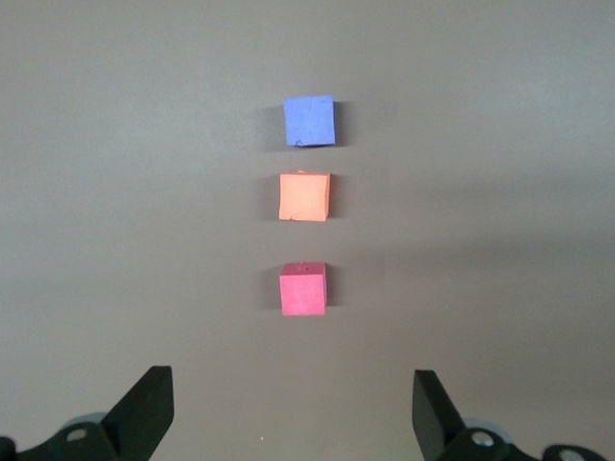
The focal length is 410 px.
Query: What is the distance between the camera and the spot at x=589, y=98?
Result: 0.535 m
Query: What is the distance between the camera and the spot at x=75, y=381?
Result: 0.686 m
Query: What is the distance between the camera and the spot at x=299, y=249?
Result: 0.610 m
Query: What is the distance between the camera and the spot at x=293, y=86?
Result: 0.566 m
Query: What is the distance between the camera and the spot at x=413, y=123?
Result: 0.562 m
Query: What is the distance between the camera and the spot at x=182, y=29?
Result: 0.564 m
